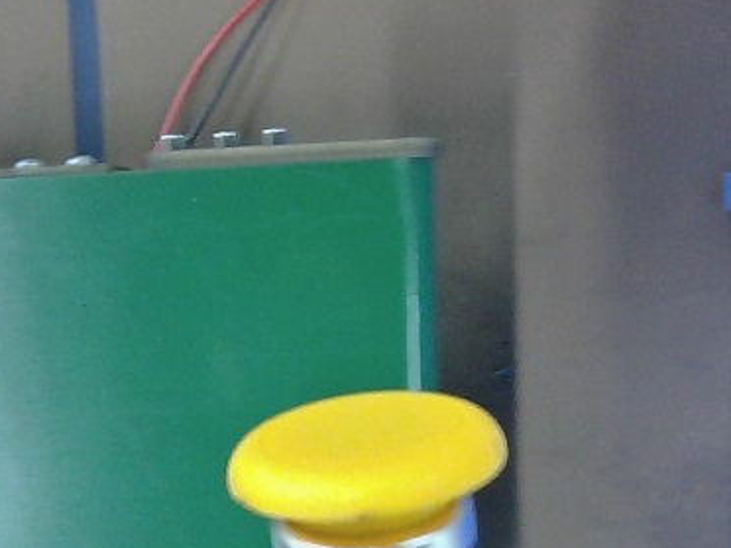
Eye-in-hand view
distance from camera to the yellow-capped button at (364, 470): 5.5 inches
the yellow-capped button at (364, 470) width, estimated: 1.8 inches
